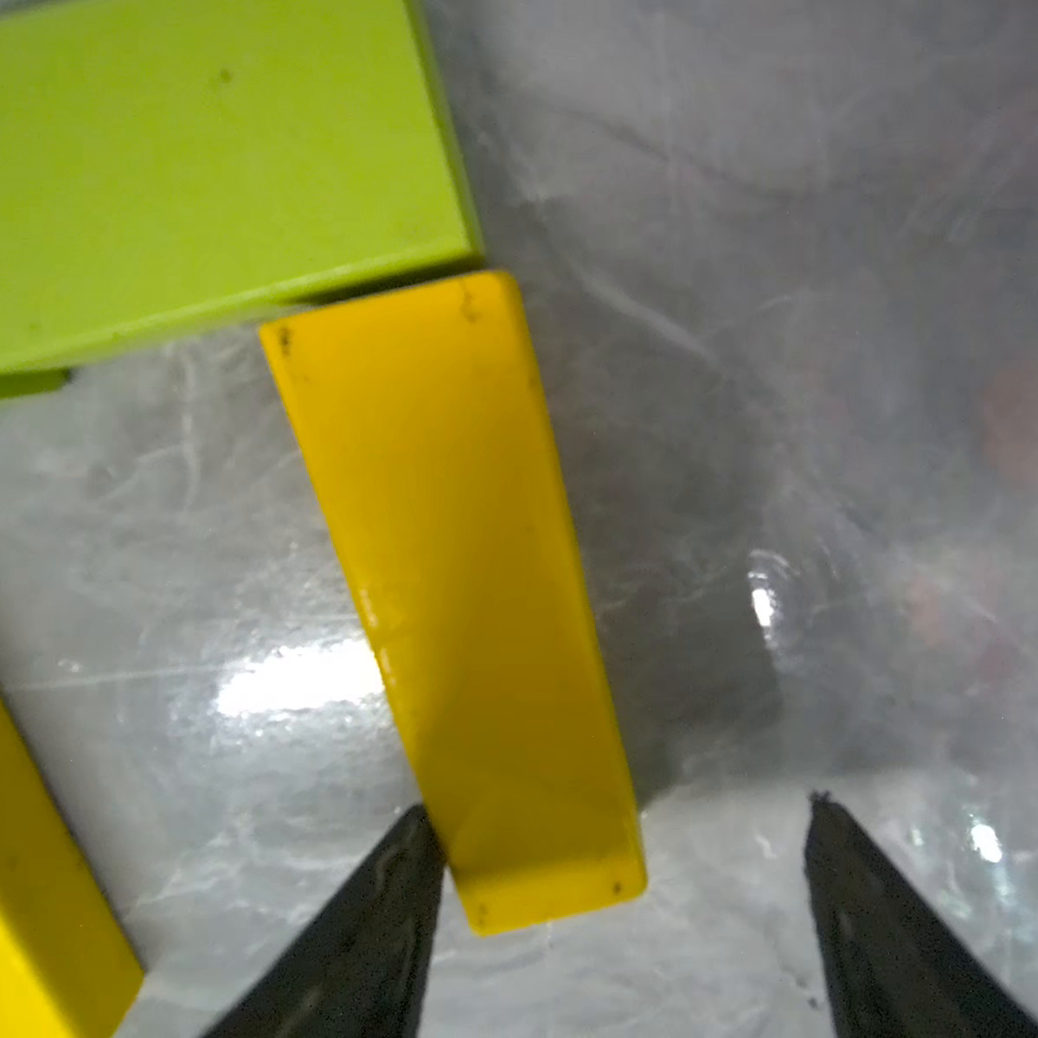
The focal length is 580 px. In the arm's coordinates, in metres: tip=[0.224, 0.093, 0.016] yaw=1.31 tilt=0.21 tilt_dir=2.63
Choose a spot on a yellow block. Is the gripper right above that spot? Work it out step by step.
Yellow block: pixel (406, 373)
Where the gripper would land: (609, 838)
Error right in the picture ≈ -0.025 m
Error up in the picture ≈ 0.070 m
Picture right, in the arm's axes = (cos(yaw), sin(yaw)) = (cos(1.31), sin(1.31)) = (0.258, 0.966)
Picture up, in the arm's axes = (-sin(yaw), cos(yaw)) = (-0.966, 0.258)
Move = error right · picture right + error up · picture up = -0.025 · (0.258, 0.966) + 0.070 · (-0.966, 0.258) = (-0.074, -0.006) m
Target = tip + move = (0.224, 0.093) + (-0.074, -0.006) = (0.150, 0.087) m
Distance to move = √((-0.074)² + (-0.006)²) = 0.074 m
Lined up (within 0.02 m)? 0.074 ≥ 0.02, so no
